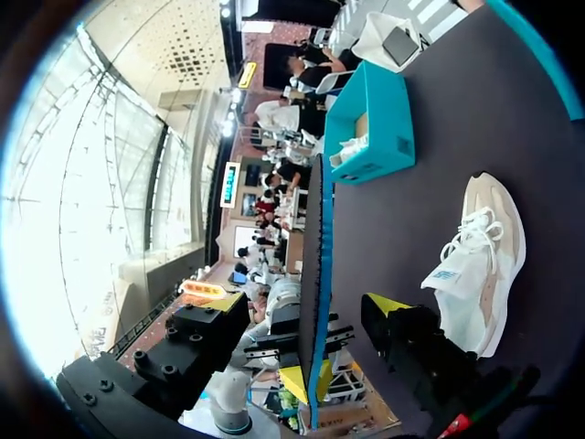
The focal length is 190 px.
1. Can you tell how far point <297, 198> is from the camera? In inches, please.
Point <297, 198> sits about 109.2 in away.
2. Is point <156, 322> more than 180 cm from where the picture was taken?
yes
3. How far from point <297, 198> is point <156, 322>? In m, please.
Close to 4.116 m.
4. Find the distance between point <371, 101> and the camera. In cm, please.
36.8 cm from the camera.
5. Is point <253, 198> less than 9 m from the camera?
yes
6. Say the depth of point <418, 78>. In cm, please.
About 33.7 cm from the camera.
